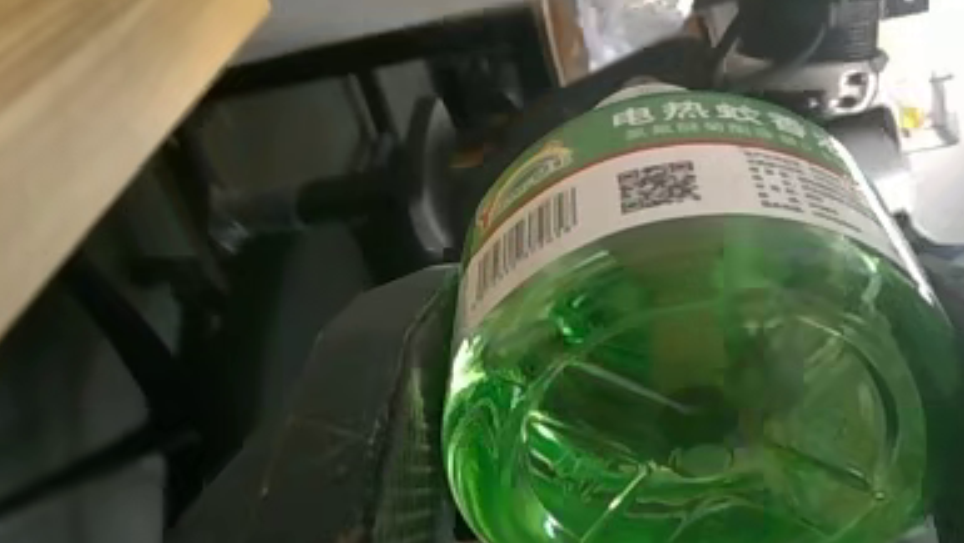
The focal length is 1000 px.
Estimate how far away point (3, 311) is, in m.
0.336
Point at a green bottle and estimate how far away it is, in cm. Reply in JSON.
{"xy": [707, 384], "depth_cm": 8.2}
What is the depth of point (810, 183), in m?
0.082
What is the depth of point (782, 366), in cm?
8.0
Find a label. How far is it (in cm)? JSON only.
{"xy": [662, 156], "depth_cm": 8.4}
